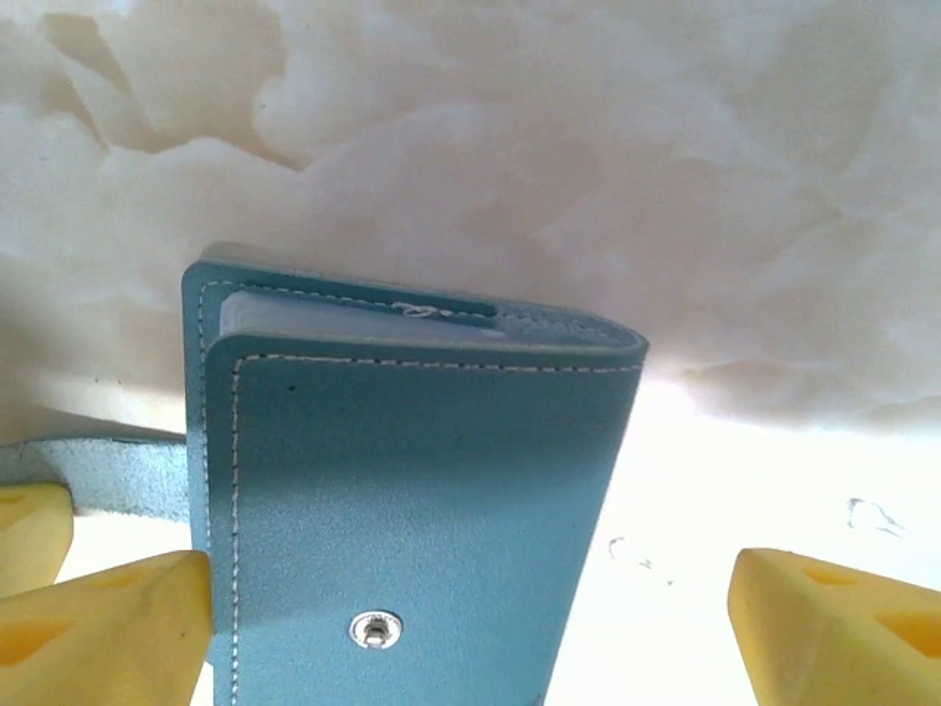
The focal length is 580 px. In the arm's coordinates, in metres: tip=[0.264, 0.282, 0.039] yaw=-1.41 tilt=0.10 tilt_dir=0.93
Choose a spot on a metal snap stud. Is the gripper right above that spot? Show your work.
Metal snap stud: pixel (378, 631)
Where the gripper would land: (476, 561)
Gap right in the picture ≈ -0.016 m
Gap up in the picture ≈ -0.013 m
Picture right, in the arm's axes = (cos(yaw), sin(yaw)) = (cos(-1.41), sin(-1.41)) = (0.160, -0.987)
Picture up, in the arm's axes = (-sin(yaw), cos(yaw)) = (0.987, 0.160)
Move = gap right × picture right + gap up × picture up = -0.016 × (0.160, -0.987) + (-0.013) × (0.987, 0.160) = (-0.015, 0.014) m
Goal = tip + move = (0.264, 0.282) + (-0.015, 0.014) = (0.249, 0.296) m
Distance to move = √((-0.015)² + 0.014²) = 0.021 m
Lined up (within 0.02 m)? 0.021 ≥ 0.02, so no
